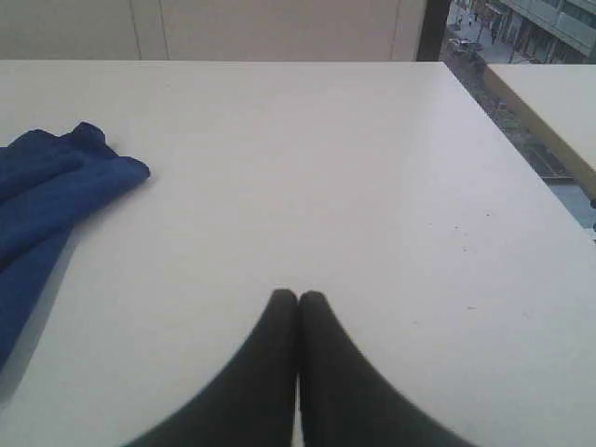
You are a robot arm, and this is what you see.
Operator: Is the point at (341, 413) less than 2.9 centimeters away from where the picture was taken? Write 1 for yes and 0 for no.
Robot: 0
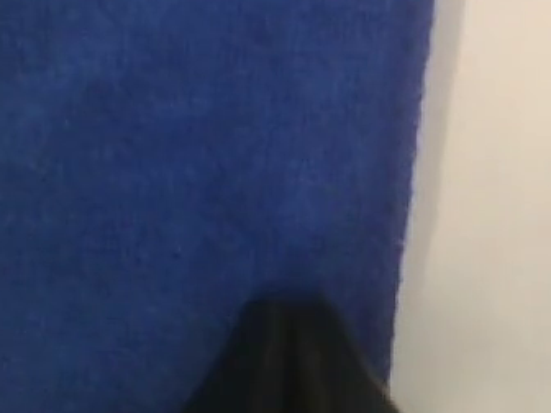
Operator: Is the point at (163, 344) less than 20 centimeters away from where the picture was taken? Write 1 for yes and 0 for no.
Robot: 1
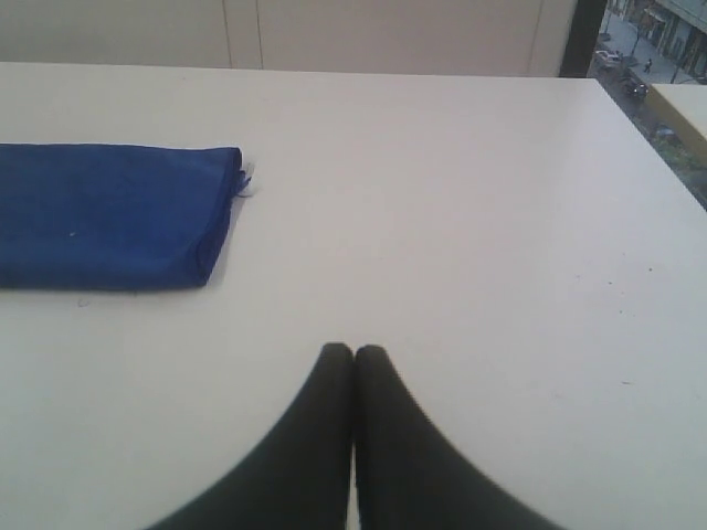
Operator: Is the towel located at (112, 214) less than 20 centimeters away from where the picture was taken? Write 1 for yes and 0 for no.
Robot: 0
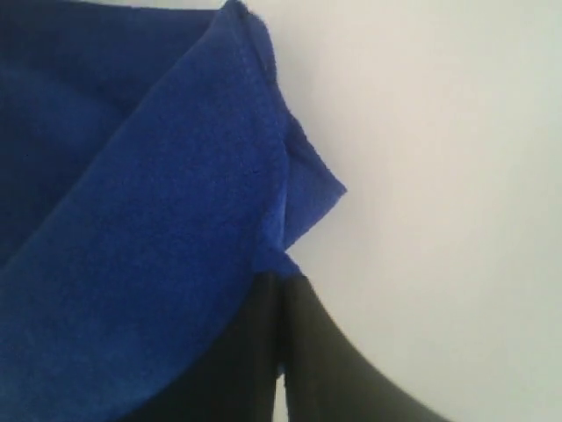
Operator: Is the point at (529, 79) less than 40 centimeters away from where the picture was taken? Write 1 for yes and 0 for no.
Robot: 1
